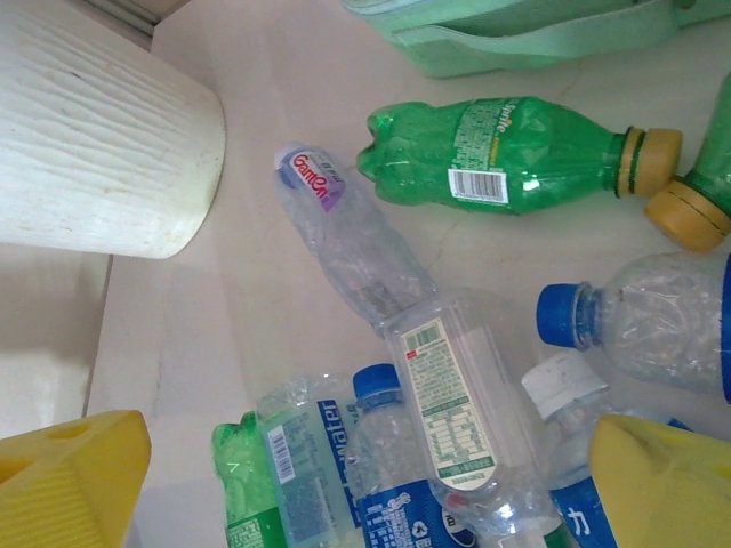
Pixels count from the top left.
(1) In the gripper's own frame, where vertically is the yellow cap at pixel (656, 162) compared with the gripper's line of pointing? [cm]
Solution: up 3.0 cm
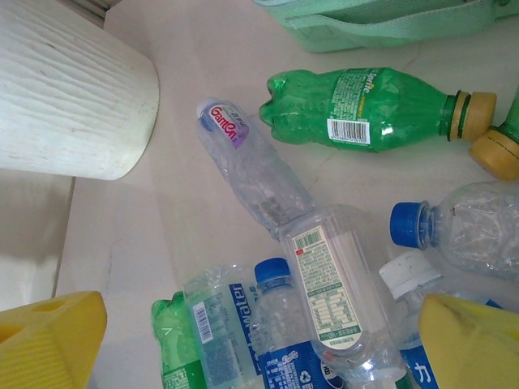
(2) In the gripper's own frame, where vertically is the green bottle at pixel (365, 109) compared with the gripper's line of pointing? [cm]
Solution: up 2.8 cm
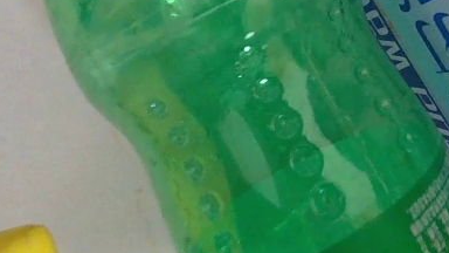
(3) In the gripper's own frame, where vertically is the green bottle at pixel (266, 135) compared with the gripper's line of pointing? [cm]
Solution: up 3.1 cm
